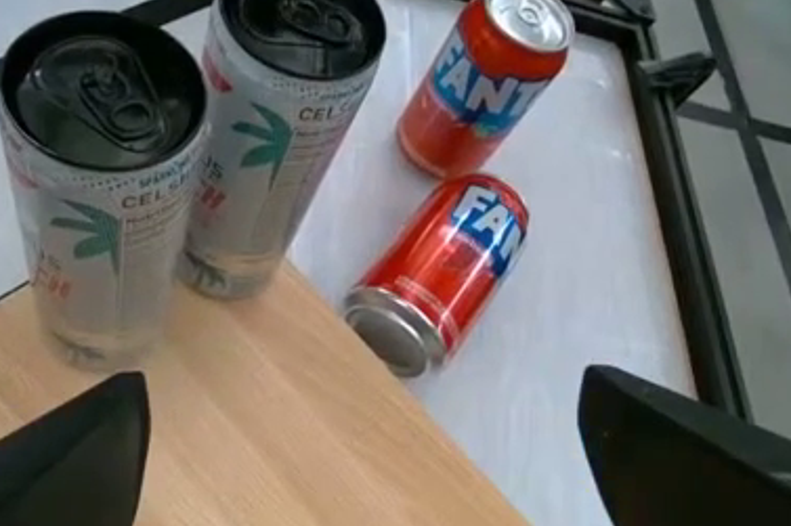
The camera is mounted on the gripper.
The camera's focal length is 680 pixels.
Measured from the gripper's fingertips, the closer of the red strawberry soda can near (418, 298) and the dark lid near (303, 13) is the dark lid.
The black-topped can near (101, 99) is the target; the vertical direction the red strawberry soda can near (418, 298) needs to travel in the image is up.
To line the black-topped can near (101, 99) up with the gripper, the robot's other arm would have to move it in this image to the right.
the red strawberry soda can near (418, 298) is the destination; in depth from the camera, the black-topped can near (101, 99) goes farther
